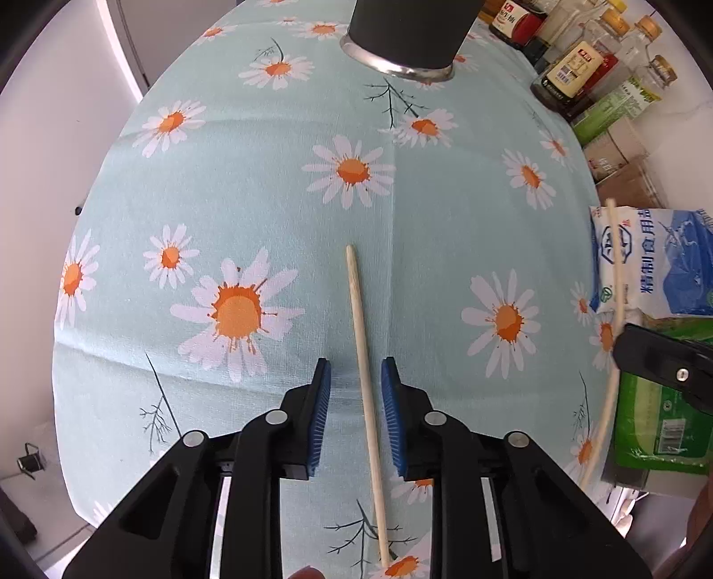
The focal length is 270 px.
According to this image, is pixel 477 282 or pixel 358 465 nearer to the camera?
pixel 358 465

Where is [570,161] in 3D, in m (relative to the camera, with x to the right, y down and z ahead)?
(0.233, -0.150, 0.207)

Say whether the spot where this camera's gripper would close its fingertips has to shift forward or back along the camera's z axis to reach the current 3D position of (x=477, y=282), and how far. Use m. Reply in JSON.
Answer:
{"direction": "forward", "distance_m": 0.023}

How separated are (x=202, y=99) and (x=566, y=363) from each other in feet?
1.125

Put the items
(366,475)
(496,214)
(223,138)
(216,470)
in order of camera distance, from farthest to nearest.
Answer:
(496,214), (223,138), (366,475), (216,470)

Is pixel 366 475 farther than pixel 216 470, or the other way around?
pixel 366 475

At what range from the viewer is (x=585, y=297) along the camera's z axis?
6.78 inches

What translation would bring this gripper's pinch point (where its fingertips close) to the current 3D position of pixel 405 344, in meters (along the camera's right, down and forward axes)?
(0.025, -0.011, 0.008)

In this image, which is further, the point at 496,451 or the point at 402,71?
the point at 402,71

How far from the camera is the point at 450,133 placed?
175 millimetres

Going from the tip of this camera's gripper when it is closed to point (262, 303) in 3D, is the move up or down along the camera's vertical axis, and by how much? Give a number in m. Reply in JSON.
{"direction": "up", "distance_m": 0.032}

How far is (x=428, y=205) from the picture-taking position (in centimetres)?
15.7

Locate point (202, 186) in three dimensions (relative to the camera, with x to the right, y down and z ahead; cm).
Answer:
(-9.3, -6.6, 13.5)

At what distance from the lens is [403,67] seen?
0.176 m

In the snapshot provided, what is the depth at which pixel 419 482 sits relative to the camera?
12.5 cm

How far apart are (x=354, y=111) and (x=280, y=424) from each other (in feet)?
0.637

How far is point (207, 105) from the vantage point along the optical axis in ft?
0.480

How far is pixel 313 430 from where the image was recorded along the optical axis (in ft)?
0.249

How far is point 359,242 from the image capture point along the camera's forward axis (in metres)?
0.145

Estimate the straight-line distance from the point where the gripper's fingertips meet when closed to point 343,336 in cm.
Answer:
1.8

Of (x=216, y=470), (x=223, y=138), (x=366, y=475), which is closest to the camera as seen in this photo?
(x=216, y=470)

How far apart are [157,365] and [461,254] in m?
0.183

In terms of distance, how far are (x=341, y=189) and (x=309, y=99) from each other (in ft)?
0.288

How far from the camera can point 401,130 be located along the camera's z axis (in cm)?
16.5

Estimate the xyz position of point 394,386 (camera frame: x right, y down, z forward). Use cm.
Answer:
(1.3, 3.2, 9.6)

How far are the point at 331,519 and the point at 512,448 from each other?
0.111m

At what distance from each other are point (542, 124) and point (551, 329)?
0.235m
